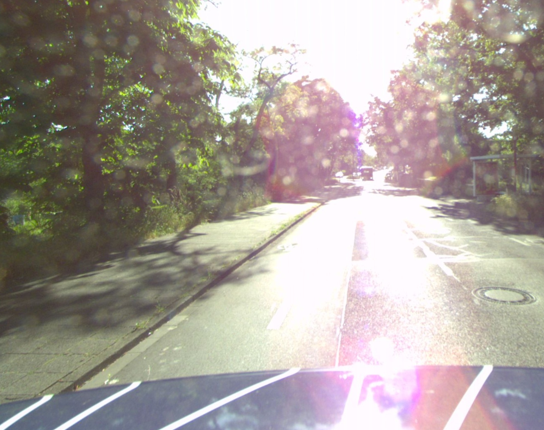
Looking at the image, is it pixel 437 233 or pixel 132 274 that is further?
pixel 437 233

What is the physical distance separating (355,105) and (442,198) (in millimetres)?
31251

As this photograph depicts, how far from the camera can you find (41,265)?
7.22 m

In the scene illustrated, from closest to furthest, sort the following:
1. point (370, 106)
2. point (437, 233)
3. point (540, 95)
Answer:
point (437, 233) < point (540, 95) < point (370, 106)

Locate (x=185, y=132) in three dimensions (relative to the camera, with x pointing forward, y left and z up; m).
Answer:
(12.02, 2.41, 2.50)

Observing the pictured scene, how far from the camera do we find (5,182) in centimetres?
923

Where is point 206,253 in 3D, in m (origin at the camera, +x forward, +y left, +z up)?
(8.65, 1.25, -0.79)

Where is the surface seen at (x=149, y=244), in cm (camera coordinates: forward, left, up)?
(989, 269, -64)

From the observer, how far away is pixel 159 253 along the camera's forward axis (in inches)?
343

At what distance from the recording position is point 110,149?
41.9 feet

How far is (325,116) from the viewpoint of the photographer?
136ft

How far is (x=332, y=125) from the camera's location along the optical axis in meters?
41.5

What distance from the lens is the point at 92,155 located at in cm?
1048

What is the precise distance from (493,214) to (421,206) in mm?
5289

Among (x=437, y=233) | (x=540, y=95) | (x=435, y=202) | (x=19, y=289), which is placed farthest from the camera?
(x=435, y=202)

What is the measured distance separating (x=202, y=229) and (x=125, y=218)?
2003mm

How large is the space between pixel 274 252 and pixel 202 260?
5.31 ft

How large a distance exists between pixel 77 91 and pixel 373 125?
1628 inches

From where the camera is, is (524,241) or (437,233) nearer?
(524,241)

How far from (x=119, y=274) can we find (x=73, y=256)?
1.15m

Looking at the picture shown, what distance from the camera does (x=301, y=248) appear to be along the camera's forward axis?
9099 mm

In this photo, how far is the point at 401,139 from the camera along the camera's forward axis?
1805 inches
